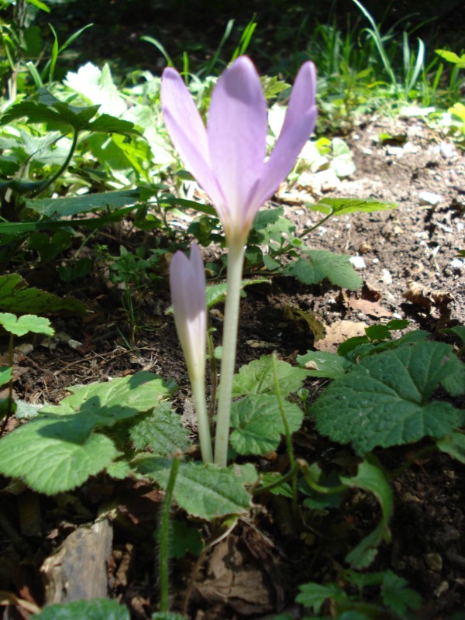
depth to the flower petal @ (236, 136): 25.8 cm
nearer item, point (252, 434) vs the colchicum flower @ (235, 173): the colchicum flower @ (235, 173)
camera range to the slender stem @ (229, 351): 28.6 cm
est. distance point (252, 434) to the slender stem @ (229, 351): 3.7 cm
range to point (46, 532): 31.9 cm
